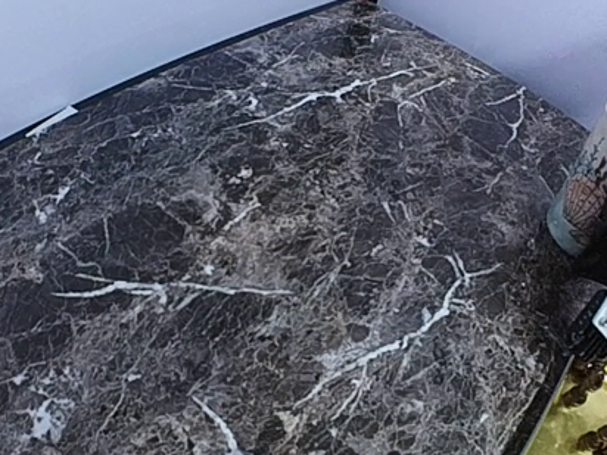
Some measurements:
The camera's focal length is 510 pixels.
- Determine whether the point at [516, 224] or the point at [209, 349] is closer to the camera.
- Going with the point at [209, 349].
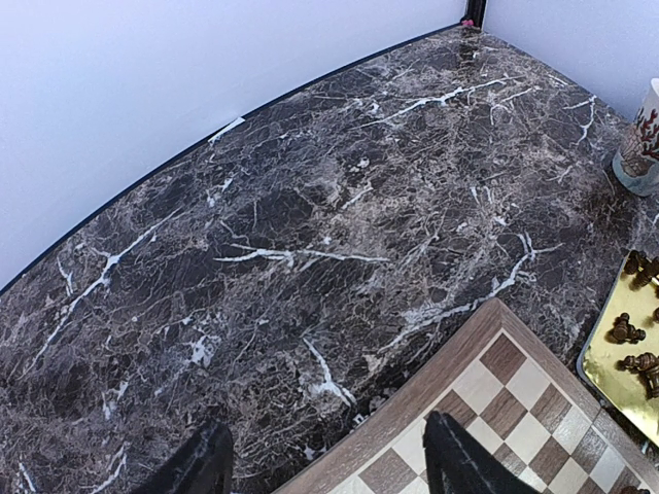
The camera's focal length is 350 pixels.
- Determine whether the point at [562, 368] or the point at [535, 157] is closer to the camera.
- Going with the point at [562, 368].
